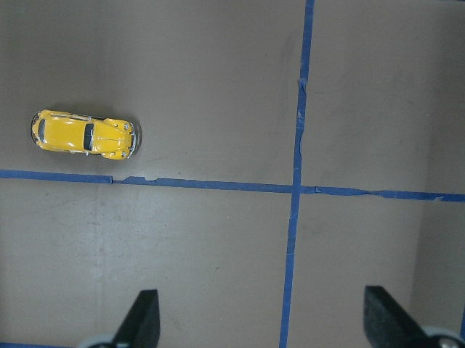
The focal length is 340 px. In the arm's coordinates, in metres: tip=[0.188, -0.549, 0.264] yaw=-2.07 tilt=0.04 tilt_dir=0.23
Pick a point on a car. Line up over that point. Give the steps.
Car: pixel (57, 130)
Where the gripper would land: (249, 206)
Offset right in the image ~ -0.218 m
Offset up in the image ~ 0.095 m
Image right, in the arm's axes = (cos(yaw), sin(yaw)) = (cos(-2.07), sin(-2.07)) = (-0.479, -0.878)
Image up, in the arm's axes = (-sin(yaw), cos(yaw)) = (0.878, -0.479)
Move = offset right * image right + offset up * image up = -0.218 * (-0.479, -0.878) + 0.095 * (0.878, -0.479) = (0.188, 0.146) m
New position = tip + move = (0.188, -0.549) + (0.188, 0.146) = (0.376, -0.403) m
Length of the move = sqrt(0.188**2 + 0.146**2) = 0.238 m
Lined up before moving (within 0.02 m)? 0.238 >= 0.02, so no
